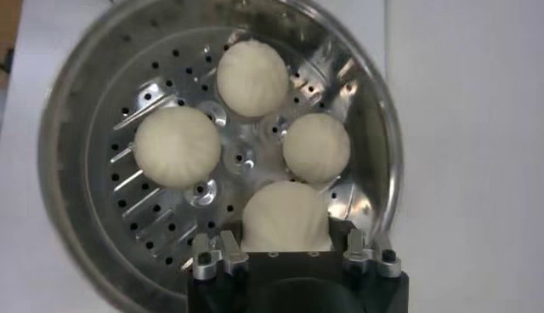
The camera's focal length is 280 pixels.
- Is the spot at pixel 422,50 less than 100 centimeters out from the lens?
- Yes
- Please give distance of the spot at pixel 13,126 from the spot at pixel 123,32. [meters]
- 0.264 meters
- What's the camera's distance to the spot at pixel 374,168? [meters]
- 0.289 meters
